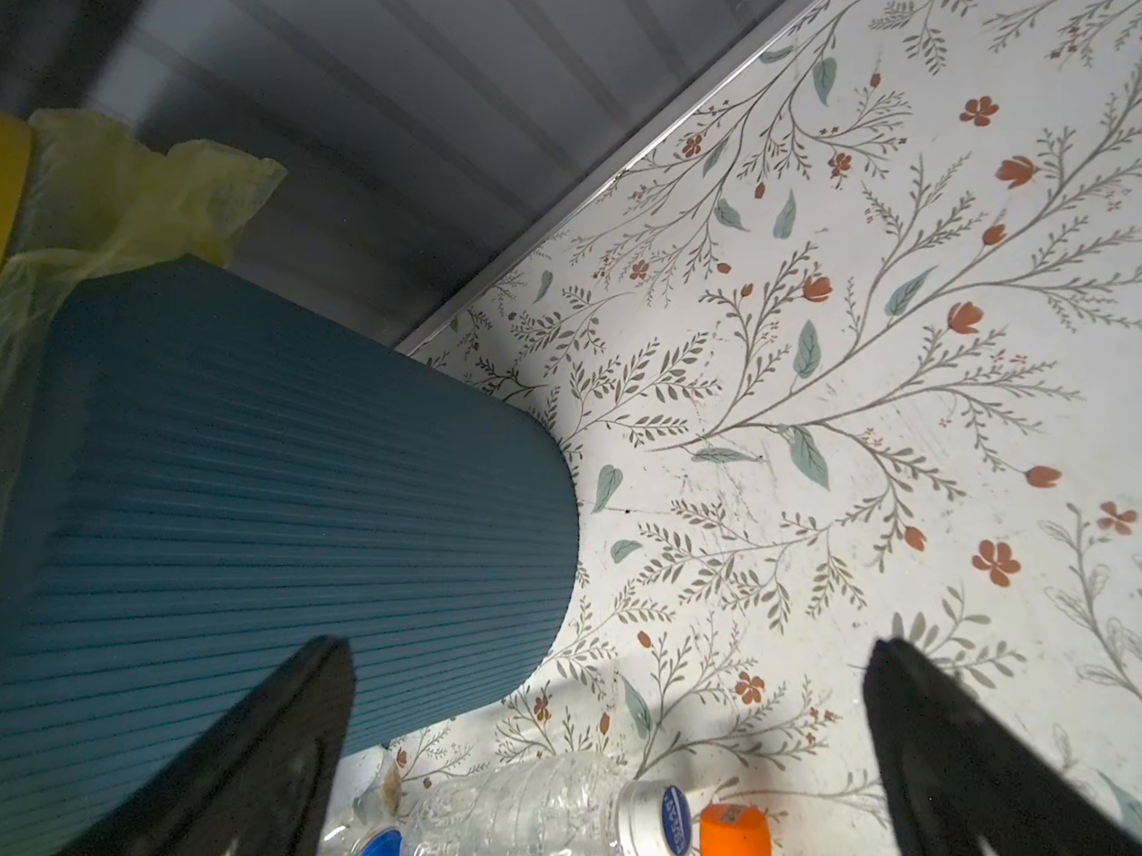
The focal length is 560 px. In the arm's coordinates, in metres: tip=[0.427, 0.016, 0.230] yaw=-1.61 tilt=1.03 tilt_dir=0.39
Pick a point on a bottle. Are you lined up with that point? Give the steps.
Bottle: at (536, 809)
Where the gripper would land if lowered straight down: (872, 637)
Offset right in the image ≈ -0.161 m
Offset up in the image ≈ -0.072 m
Image right, in the arm's axes = (cos(yaw), sin(yaw)) = (cos(-1.61), sin(-1.61)) = (-0.039, -0.999)
Image up, in the arm's axes = (-sin(yaw), cos(yaw)) = (0.999, -0.039)
Move = offset right · image right + offset up · image up = -0.161 · (-0.039, -0.999) + (-0.072) · (0.999, -0.039) = (-0.066, 0.164) m
Goal = tip + move = (0.427, 0.016) + (-0.066, 0.164) = (0.361, 0.180) m
Length of the move = √((-0.066)² + 0.164²) = 0.177 m
Lined up (within 0.02 m)? 0.177 ≥ 0.02, so no
